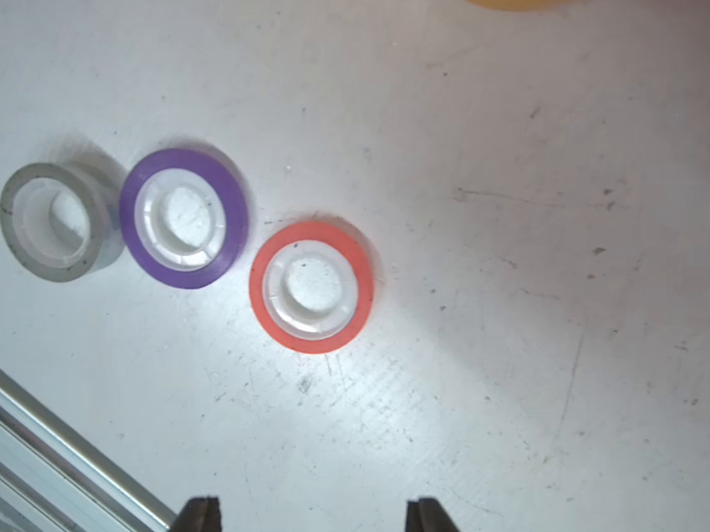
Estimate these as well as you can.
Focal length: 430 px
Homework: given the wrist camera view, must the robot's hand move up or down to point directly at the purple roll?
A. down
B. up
B.
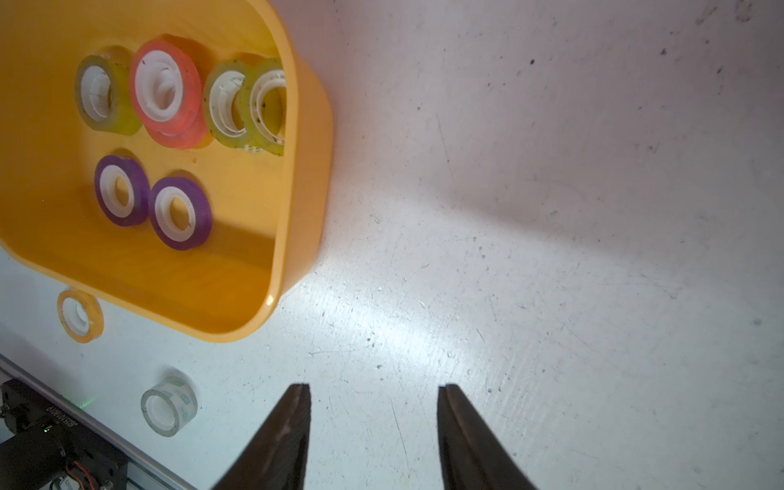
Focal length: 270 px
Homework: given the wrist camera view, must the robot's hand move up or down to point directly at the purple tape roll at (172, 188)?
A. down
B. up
B.
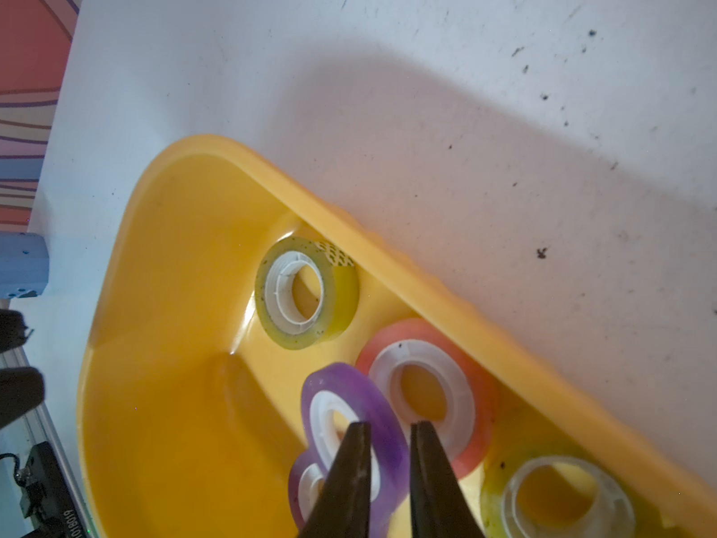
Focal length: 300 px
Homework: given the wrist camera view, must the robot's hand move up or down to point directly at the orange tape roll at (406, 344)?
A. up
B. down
A.
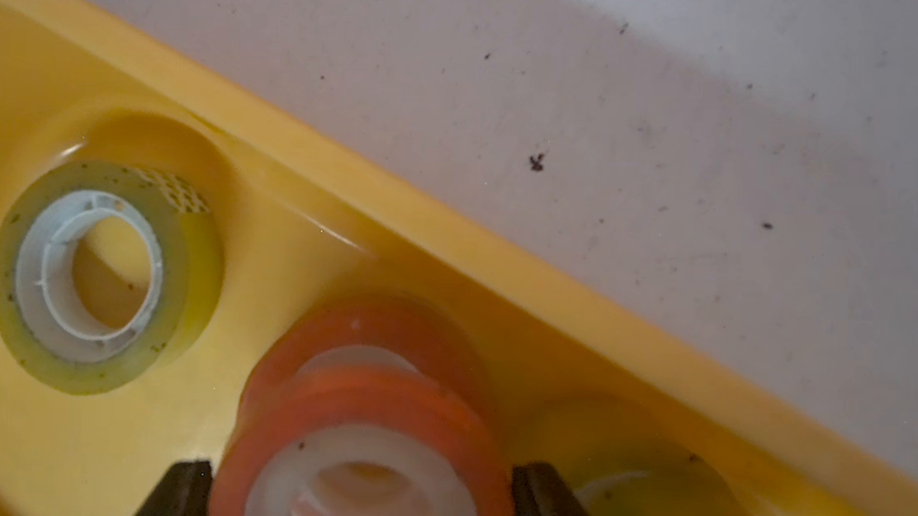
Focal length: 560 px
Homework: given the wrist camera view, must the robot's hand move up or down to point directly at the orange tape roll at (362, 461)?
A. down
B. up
B.
